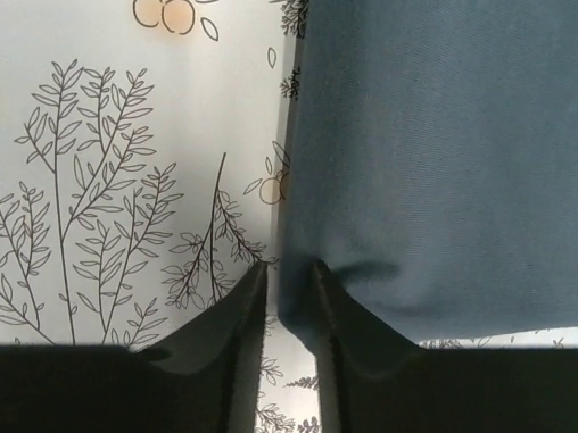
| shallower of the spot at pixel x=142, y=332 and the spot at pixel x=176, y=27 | the spot at pixel x=176, y=27 |
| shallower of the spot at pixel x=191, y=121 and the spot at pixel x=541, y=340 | the spot at pixel x=191, y=121 |
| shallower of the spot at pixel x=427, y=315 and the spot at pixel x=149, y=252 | the spot at pixel x=149, y=252 |
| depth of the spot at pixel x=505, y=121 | 154 millimeters |
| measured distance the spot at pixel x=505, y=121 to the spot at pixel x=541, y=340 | 112 millimeters |
